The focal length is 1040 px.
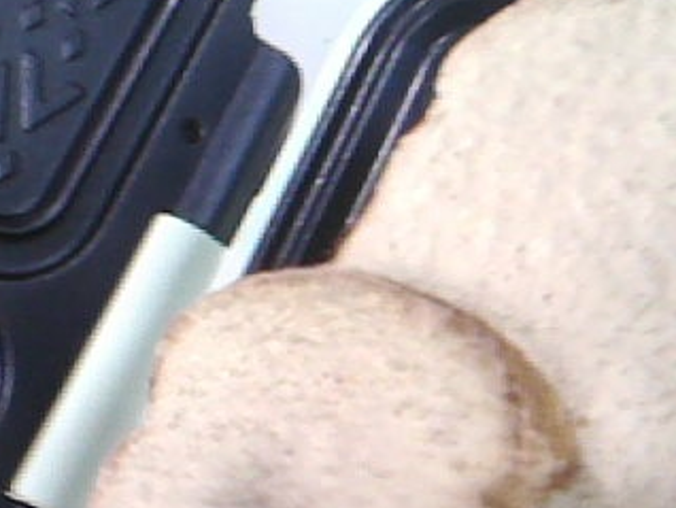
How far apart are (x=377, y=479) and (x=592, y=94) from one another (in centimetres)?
8.1

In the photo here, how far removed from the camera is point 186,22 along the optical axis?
25.5 cm

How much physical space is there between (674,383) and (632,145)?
45 millimetres

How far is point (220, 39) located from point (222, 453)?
122mm

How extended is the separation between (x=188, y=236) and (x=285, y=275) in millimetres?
77

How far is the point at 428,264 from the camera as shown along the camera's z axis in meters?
0.19

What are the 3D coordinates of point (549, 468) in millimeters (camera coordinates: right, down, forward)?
(27, 28, 138)

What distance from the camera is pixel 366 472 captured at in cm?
15.1

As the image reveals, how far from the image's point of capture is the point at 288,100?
272 mm

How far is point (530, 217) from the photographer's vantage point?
18.2cm

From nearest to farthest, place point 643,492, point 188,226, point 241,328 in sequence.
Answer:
point 643,492 < point 241,328 < point 188,226

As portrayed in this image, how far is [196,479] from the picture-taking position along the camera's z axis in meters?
0.18

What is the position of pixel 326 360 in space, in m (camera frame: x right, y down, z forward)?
(-0.002, 0.017, 0.164)

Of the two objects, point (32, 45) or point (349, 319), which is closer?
point (349, 319)

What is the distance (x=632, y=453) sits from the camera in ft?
0.49

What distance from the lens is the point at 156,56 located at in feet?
0.82

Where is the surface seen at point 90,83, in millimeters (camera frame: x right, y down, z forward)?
(-58, -40, 242)

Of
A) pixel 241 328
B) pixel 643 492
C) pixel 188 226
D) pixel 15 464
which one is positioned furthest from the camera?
pixel 188 226

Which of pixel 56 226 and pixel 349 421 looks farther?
pixel 56 226

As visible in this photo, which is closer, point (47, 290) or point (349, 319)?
point (349, 319)

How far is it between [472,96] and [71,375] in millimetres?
109

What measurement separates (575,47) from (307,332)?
0.07 meters

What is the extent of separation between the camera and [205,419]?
181mm
